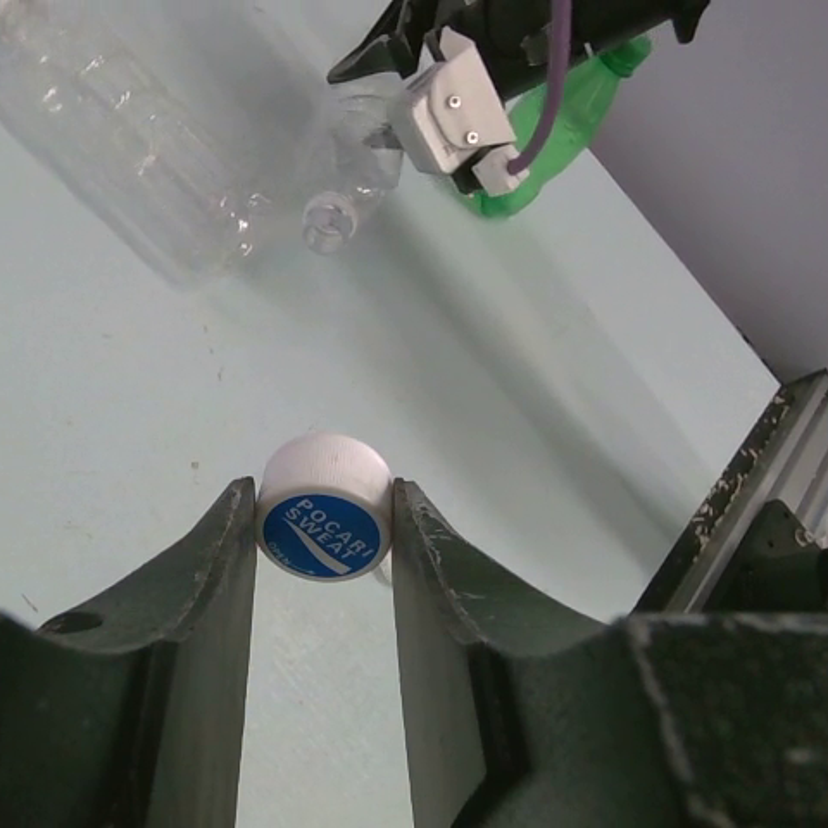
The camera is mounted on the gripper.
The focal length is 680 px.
Bucketing x into two bins where bin 0 is the left half, which does the green bottle at (592,85) fall in, column 1 or column 0?

column 1

Would shifting the gripper to the left, as the camera sees it, shrink its sideways misalignment with the green cap at (630,59)?

no

